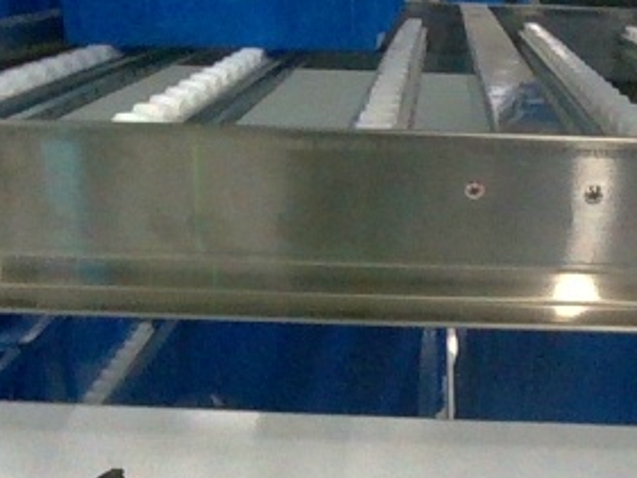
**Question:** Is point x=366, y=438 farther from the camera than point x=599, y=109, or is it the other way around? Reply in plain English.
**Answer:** Of point x=366, y=438 and point x=599, y=109, the camera is farther from point x=599, y=109.

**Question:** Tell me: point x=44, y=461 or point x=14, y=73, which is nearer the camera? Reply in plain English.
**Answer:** For point x=44, y=461 versus point x=14, y=73, closer to the camera is point x=44, y=461.

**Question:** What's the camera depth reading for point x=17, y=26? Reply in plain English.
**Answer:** The z-distance from the camera to point x=17, y=26 is 948 millimetres.

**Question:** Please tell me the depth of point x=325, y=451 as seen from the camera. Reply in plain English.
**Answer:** The camera sees point x=325, y=451 at a depth of 505 millimetres.

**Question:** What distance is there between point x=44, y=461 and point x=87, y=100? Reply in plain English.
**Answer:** The 3D distance between point x=44, y=461 and point x=87, y=100 comes to 415 millimetres.

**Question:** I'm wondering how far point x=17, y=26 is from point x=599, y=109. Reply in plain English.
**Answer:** Going straight from point x=599, y=109 to point x=17, y=26 covers 586 millimetres.

